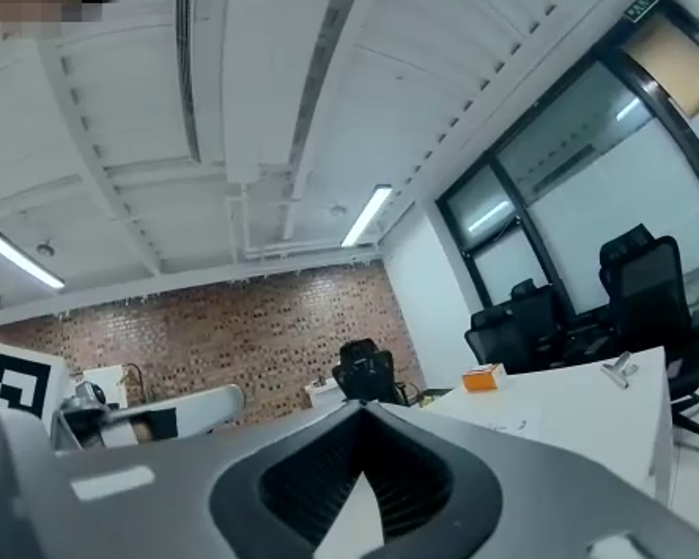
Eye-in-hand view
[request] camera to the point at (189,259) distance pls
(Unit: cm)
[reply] 299.3 centimeters
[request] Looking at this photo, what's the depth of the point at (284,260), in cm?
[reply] 333.9 centimeters
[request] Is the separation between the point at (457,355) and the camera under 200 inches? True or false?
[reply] true
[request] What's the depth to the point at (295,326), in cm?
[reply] 313.7 centimeters
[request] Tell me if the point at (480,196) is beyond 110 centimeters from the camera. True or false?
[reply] true
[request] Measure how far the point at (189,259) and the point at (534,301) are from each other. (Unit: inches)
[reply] 164.5 inches
